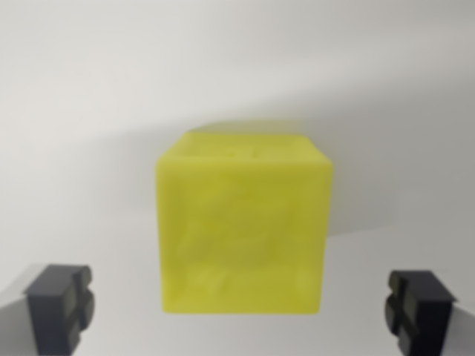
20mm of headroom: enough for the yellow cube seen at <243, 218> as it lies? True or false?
False

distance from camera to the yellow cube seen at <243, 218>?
Approx. 115mm

